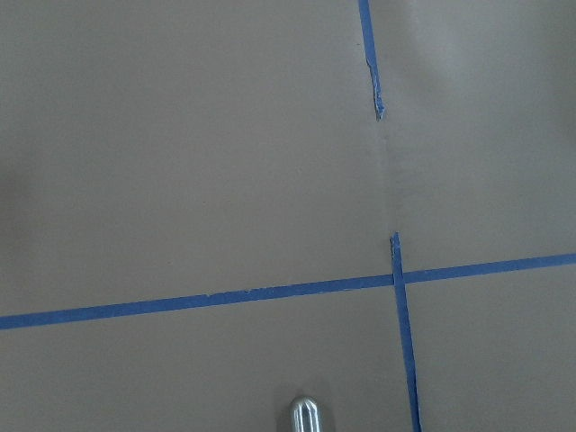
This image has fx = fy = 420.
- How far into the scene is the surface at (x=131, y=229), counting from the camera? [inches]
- ~14 inches
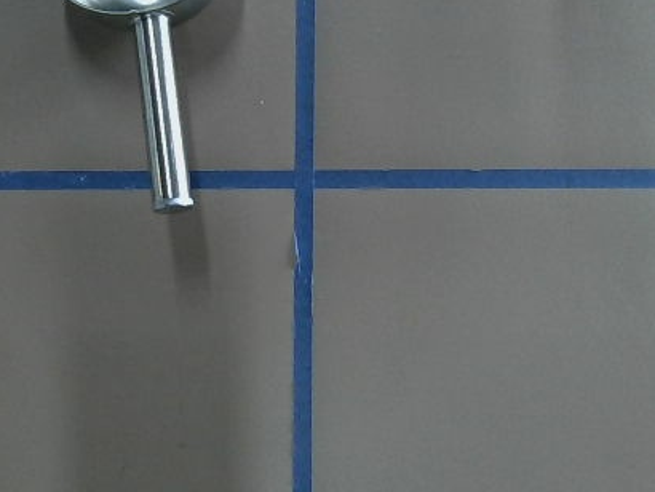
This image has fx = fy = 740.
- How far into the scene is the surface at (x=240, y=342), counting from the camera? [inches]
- ~15 inches
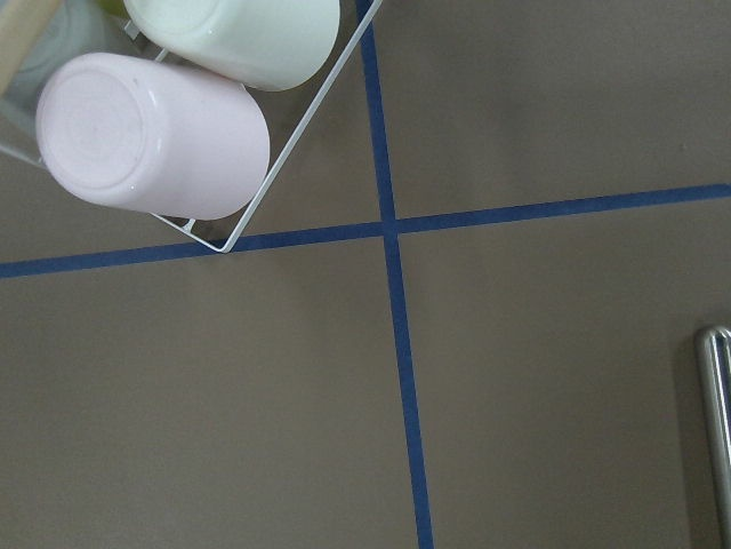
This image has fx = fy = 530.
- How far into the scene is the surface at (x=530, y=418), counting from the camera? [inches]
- ~14 inches
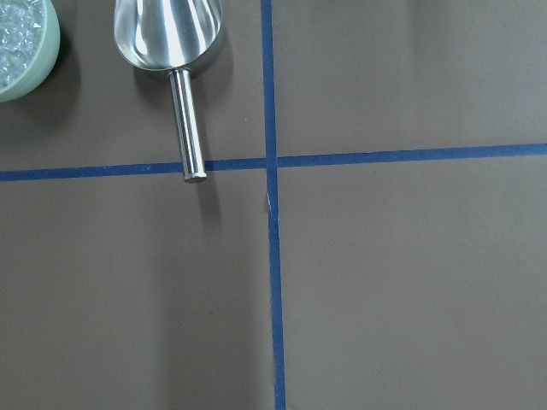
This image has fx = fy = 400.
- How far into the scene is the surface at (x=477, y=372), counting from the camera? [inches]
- ~14 inches
